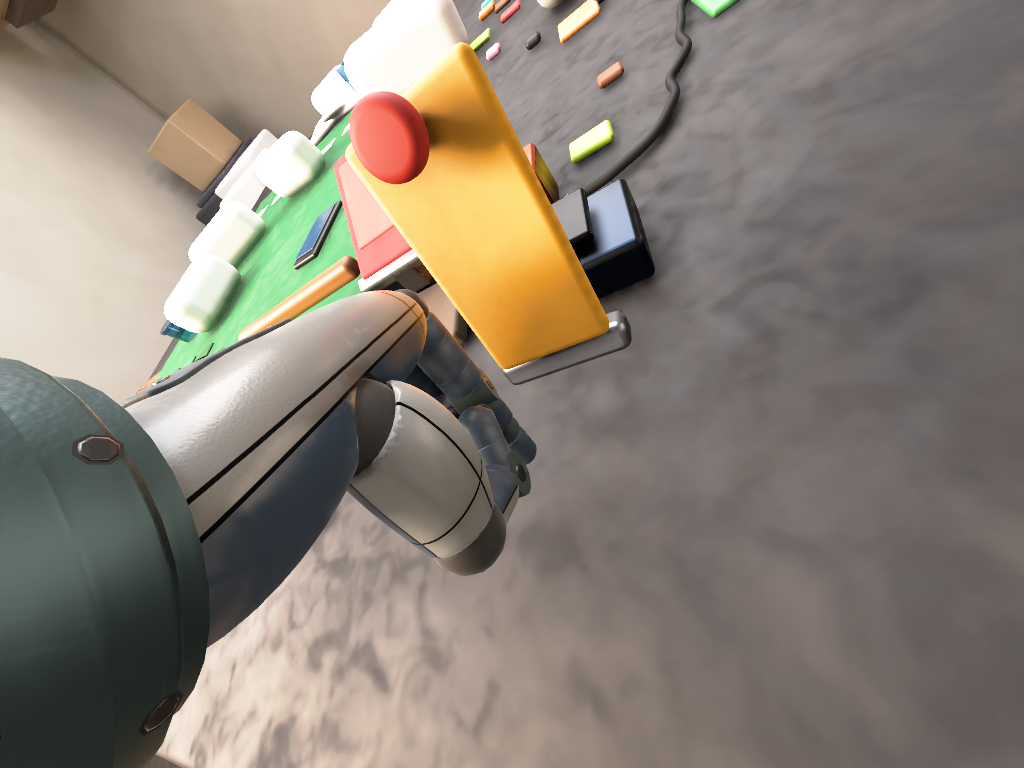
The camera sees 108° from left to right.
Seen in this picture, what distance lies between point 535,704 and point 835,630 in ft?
0.427

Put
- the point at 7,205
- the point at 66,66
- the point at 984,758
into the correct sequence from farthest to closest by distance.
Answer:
1. the point at 66,66
2. the point at 7,205
3. the point at 984,758

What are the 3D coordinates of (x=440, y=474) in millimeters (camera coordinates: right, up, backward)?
(-16, -21, -85)

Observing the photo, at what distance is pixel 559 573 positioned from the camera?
19.7cm

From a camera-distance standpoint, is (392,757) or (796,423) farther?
(392,757)

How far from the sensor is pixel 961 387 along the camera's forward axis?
0.142 metres

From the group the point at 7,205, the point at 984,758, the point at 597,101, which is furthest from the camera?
the point at 7,205

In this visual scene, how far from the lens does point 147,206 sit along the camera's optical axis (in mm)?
2112

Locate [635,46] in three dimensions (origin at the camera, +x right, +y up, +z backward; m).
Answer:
(0.132, 0.361, -0.396)

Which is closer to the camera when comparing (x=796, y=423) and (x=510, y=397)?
(x=796, y=423)

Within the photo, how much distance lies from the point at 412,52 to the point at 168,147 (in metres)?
2.268

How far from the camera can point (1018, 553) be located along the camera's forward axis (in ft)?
0.389

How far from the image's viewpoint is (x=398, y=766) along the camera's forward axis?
0.655 ft

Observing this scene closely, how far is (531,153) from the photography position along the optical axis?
307 mm

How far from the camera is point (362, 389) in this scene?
0.080 metres

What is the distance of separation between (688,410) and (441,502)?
156 mm

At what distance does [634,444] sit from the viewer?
0.672 feet

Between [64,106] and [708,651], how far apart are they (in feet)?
11.078

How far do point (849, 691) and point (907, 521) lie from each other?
0.205 ft

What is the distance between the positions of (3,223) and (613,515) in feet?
9.251

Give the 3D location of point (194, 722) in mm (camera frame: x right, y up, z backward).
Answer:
(-267, -285, -312)

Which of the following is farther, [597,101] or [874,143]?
[597,101]

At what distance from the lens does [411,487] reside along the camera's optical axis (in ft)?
0.268
